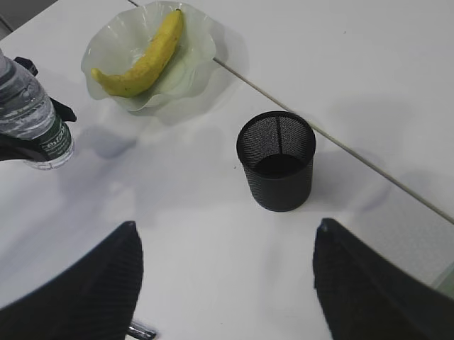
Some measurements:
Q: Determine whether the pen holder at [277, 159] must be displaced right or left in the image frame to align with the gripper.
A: left
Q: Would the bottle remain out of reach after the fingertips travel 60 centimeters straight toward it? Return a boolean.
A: false
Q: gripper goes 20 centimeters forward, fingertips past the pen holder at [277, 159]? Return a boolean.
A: false
